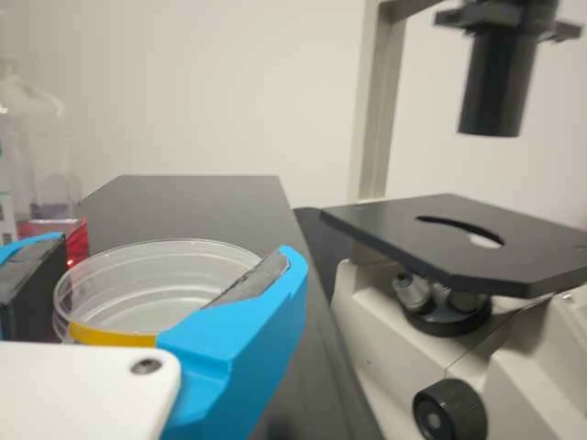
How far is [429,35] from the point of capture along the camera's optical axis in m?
1.064

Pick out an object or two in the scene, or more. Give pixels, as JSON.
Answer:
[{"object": "clear petri dish", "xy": [151, 288]}]

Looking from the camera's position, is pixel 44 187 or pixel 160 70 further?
pixel 160 70

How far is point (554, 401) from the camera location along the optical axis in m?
0.251

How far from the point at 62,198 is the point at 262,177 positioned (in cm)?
39.7

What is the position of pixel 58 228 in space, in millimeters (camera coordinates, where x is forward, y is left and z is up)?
(256, 150, -6)

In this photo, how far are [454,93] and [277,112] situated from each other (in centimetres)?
49.1

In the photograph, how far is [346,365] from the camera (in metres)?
0.200

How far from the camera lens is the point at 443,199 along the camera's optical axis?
0.439 metres

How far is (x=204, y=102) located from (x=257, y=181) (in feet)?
1.818

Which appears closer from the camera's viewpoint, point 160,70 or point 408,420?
point 408,420

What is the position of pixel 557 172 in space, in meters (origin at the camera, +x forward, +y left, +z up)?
(1.197, -0.779, 0.137)

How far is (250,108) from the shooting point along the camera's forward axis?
1081mm

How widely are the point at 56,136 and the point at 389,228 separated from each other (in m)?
0.250

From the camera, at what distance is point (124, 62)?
1031 millimetres

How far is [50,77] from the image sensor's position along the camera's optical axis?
1.036 metres

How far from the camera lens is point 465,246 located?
0.303 meters

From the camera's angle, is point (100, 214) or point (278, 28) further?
point (278, 28)
